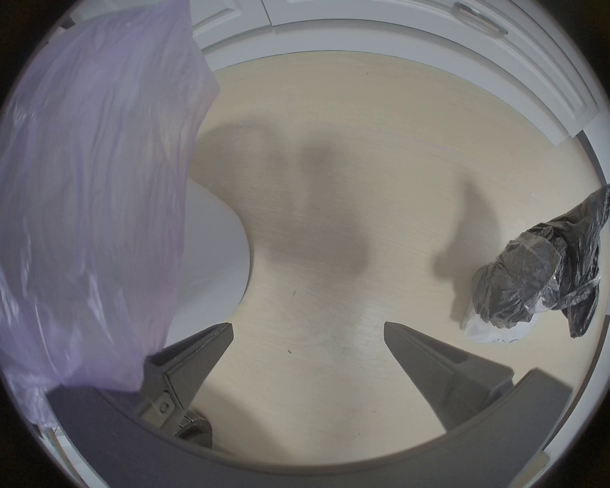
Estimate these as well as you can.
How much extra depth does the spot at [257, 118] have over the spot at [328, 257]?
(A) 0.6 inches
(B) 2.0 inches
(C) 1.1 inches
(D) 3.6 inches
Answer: (B) 2.0 inches
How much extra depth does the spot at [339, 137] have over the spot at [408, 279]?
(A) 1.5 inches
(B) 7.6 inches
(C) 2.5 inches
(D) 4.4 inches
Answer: (A) 1.5 inches
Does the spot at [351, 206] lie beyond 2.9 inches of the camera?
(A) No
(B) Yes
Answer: (B) Yes
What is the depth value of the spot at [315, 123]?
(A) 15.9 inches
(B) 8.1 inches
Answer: (B) 8.1 inches
